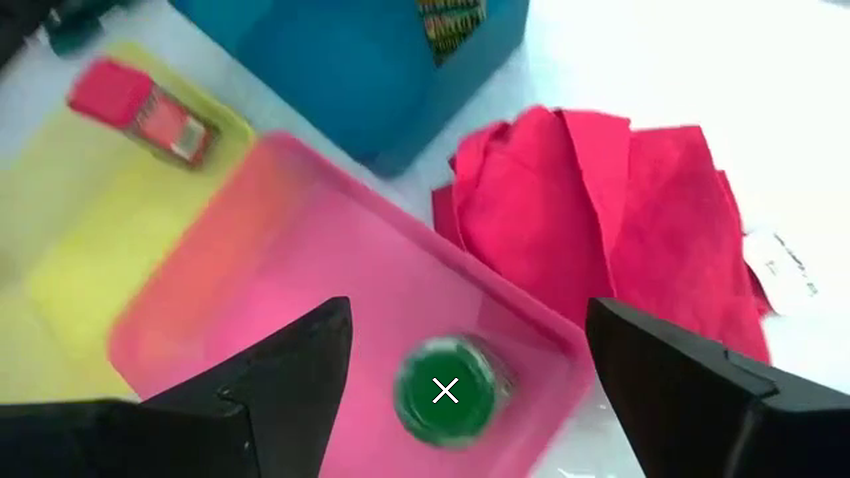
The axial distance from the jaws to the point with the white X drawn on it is 2.0 in.
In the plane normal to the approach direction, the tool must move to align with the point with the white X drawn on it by 0.2 in left and 2.5 in down.
